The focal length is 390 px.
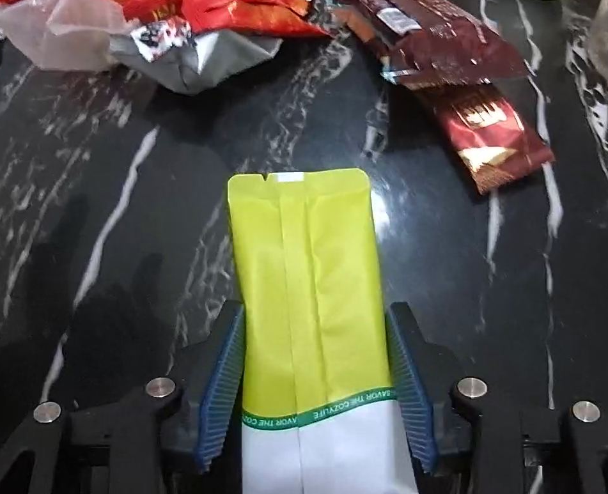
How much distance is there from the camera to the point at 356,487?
0.10 m

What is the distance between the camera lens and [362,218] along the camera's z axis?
0.14m

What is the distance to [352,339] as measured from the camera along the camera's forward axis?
0.12m

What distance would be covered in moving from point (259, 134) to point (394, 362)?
0.363ft

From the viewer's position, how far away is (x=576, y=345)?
0.387 feet

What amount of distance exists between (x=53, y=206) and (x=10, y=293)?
0.151 feet

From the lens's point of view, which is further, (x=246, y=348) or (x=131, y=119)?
(x=131, y=119)

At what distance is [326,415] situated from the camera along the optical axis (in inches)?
4.18

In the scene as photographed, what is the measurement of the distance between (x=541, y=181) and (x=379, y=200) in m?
0.07

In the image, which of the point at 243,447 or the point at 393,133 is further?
the point at 393,133

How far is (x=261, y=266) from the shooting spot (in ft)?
0.42

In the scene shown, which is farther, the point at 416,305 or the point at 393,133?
the point at 393,133

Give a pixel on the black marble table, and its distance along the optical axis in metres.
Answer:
(132, 220), 0.152 metres

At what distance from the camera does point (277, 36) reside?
0.17m

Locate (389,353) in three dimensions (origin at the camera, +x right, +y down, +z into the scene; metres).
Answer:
(0.026, 0.033, 0.115)

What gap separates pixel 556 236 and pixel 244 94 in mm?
155

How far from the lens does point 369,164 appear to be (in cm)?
15.6

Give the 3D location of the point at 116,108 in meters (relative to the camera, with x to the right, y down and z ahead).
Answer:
(-0.099, -0.070, 0.181)
